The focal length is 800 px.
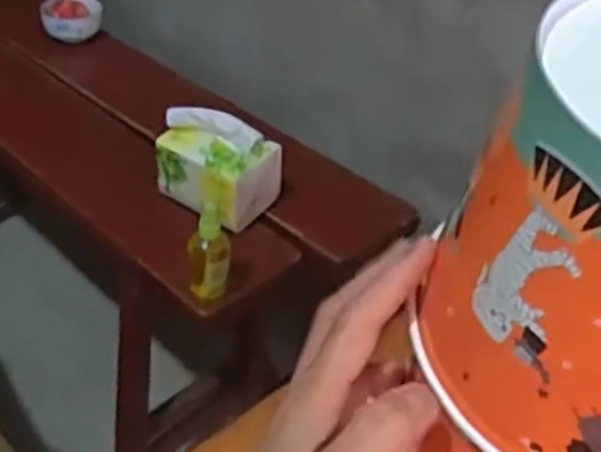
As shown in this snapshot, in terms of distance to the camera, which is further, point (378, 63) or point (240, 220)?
point (378, 63)

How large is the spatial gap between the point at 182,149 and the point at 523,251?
71.1cm

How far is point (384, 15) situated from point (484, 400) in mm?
896

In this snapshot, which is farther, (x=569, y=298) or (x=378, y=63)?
(x=378, y=63)

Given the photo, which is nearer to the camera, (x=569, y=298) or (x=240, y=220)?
(x=569, y=298)

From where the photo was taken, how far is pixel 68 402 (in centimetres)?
130.2

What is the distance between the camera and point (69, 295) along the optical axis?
133.8cm

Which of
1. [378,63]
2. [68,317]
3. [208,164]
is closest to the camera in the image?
[208,164]

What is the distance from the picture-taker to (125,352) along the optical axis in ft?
3.298

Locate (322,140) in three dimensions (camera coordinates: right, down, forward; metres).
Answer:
(0.033, -0.138, 1.285)

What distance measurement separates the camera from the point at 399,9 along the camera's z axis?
1107 mm

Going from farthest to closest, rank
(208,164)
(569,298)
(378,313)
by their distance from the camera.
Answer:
(208,164) → (378,313) → (569,298)

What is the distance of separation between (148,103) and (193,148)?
39.4 centimetres

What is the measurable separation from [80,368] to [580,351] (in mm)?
1145

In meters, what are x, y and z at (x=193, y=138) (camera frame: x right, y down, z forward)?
(-0.129, -0.105, 0.947)

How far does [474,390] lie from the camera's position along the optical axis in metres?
0.315

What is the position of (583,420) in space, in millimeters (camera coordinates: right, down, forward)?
(93, 64, 285)

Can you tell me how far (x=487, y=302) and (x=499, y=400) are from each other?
1.62 inches

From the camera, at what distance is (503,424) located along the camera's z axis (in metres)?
0.310

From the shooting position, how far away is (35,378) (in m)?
1.316

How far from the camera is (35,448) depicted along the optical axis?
1.294m

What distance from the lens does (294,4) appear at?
1.265 meters

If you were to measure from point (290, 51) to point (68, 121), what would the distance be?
0.385 m
